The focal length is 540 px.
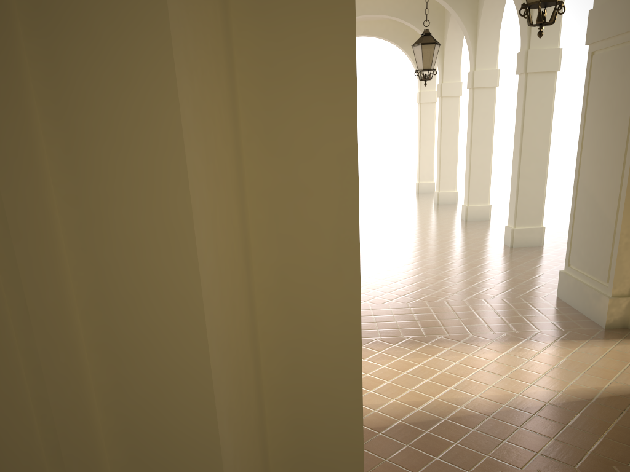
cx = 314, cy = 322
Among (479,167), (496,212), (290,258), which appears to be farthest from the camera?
(496,212)

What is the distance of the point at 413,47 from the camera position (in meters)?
9.16

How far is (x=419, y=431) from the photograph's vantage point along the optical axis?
4.91 m

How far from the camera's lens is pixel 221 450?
4.67 feet

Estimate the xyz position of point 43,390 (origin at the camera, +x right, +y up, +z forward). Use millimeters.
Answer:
(-567, -144, 1128)

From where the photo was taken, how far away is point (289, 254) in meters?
2.25

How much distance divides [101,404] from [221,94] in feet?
3.25

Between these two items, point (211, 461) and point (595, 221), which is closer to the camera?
point (211, 461)

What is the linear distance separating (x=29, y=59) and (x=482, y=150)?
15465 mm

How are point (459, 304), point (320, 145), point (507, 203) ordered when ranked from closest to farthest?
point (320, 145)
point (459, 304)
point (507, 203)

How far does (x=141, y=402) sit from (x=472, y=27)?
51.2 feet

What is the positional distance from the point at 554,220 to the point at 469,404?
11.6m

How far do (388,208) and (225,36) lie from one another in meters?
17.6

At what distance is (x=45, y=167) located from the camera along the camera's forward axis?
1165 millimetres

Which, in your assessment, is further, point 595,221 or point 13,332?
point 595,221

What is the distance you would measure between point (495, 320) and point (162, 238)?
7.01 meters

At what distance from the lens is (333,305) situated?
7.64 ft

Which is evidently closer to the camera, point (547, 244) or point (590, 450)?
point (590, 450)

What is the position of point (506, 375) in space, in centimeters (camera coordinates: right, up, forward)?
(210, -59, 592)

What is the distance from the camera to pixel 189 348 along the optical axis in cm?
132

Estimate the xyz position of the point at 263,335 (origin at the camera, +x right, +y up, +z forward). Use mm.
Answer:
(-226, -62, 2373)

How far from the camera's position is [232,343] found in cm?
167

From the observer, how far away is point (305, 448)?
101 inches
